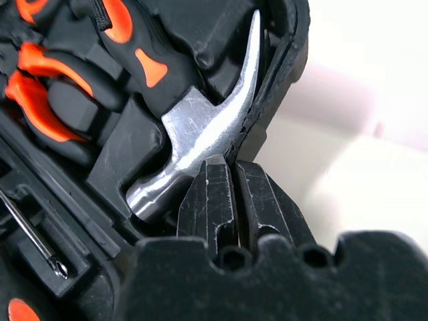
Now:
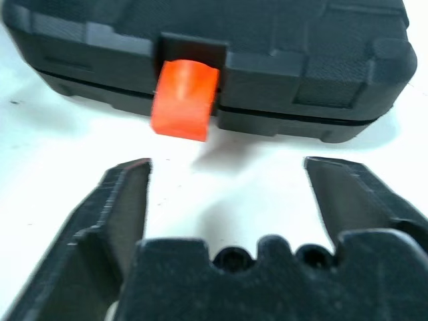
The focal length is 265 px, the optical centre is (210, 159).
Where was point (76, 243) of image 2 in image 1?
on the gripper
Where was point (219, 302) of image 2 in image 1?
on the gripper
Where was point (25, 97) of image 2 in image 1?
out of view
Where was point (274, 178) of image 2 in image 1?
hidden
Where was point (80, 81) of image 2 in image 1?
out of view
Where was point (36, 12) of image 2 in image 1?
out of view
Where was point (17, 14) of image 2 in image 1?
out of view
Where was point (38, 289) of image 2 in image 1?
on the gripper
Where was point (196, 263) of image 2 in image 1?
on the gripper
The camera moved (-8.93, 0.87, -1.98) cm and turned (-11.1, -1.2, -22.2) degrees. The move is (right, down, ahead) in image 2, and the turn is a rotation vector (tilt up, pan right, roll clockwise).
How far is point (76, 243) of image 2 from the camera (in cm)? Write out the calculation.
Same point in image 1: it moves with the camera, so can't triangulate
Depth by eye ≈ 6.0 cm
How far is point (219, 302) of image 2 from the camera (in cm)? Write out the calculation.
Same point in image 1: it moves with the camera, so can't triangulate
Depth by eye ≈ 4.9 cm
